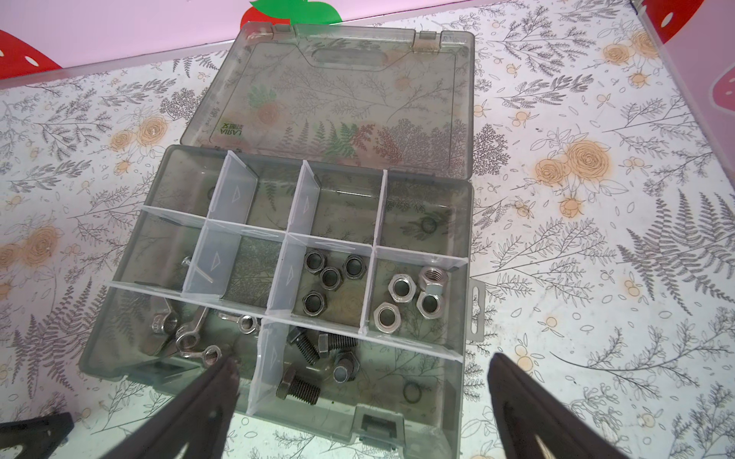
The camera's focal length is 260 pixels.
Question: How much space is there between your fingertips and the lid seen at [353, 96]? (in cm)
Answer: approx. 29.7 centimeters

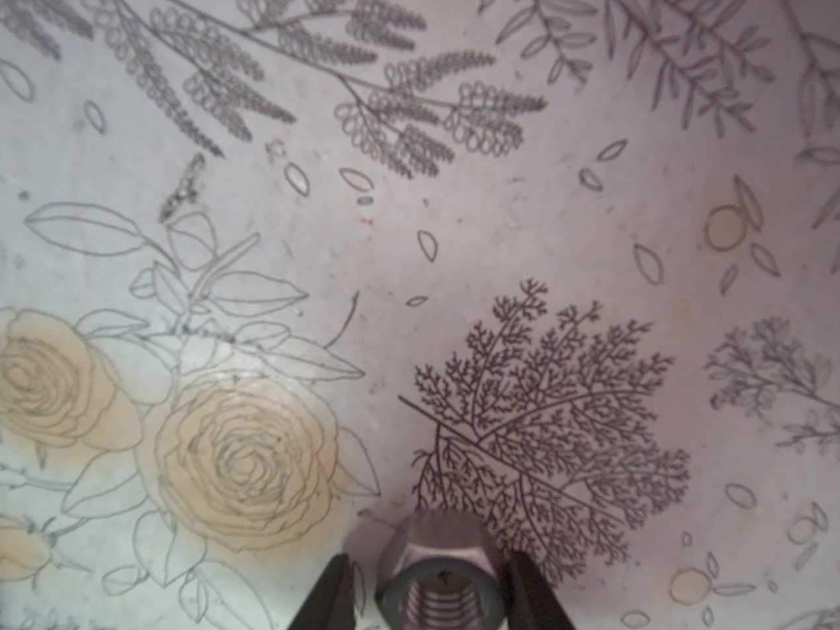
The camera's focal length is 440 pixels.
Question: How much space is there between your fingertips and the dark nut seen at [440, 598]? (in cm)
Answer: approx. 0.3 centimeters

